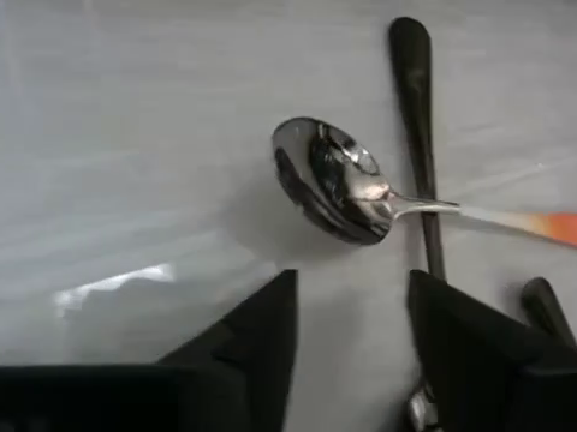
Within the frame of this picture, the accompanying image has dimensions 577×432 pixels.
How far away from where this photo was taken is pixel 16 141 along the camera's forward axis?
9.9 cm

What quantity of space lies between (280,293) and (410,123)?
8.8 cm

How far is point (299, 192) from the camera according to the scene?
0.300ft

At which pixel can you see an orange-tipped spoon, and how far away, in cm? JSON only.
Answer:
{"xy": [348, 191], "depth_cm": 9.3}

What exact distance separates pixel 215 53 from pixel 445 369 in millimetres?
109

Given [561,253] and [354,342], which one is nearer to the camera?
[354,342]

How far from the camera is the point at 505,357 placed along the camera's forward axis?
5.8 centimetres

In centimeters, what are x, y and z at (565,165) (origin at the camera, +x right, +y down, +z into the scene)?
(12.8, -2.4, 17.0)

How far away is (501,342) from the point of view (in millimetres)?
62

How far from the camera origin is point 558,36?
0.639 feet

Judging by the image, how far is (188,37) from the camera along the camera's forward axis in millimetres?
122

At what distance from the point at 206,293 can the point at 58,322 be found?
0.03m

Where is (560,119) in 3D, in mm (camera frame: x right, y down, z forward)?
(131, -47, 178)

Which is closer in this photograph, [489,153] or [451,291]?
[451,291]

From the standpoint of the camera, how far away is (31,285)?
9.2cm

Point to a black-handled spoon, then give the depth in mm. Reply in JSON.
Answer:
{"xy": [416, 120], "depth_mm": 141}

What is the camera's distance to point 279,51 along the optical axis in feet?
0.43

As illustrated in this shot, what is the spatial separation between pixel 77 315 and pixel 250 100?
0.08 metres
